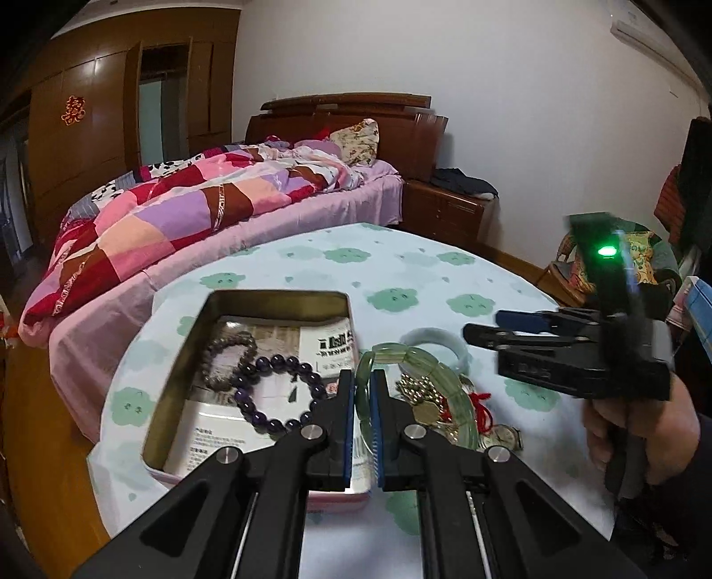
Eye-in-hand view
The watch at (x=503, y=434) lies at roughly 7.4 in from the camera.
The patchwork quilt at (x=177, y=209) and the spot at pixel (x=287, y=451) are 36.5 in apart.
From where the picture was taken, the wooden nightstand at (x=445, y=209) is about 58.7 in away.
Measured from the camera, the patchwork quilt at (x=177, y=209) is 27.8 in away.
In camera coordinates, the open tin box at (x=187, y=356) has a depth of 7.8 in.
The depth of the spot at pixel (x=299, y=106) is 76.1 in.
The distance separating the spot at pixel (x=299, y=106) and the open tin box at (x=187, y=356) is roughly 100.5 in.
